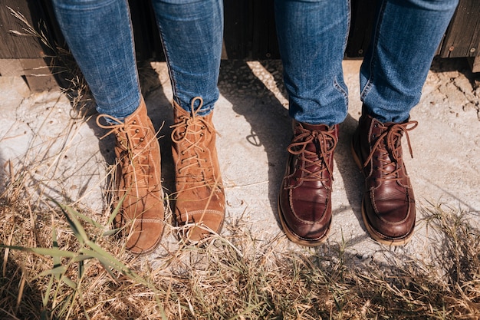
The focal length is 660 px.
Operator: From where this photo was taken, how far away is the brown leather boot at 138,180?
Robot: 132.9 cm or so.
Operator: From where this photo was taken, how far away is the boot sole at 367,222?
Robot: 131.4 cm or so.
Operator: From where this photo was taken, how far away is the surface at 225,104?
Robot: 161.5 cm or so.
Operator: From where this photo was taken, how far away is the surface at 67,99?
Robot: 161.8 cm or so.
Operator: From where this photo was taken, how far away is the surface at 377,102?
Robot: 130.2 cm or so.
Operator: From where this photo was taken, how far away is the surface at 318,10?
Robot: 114.5 cm or so.
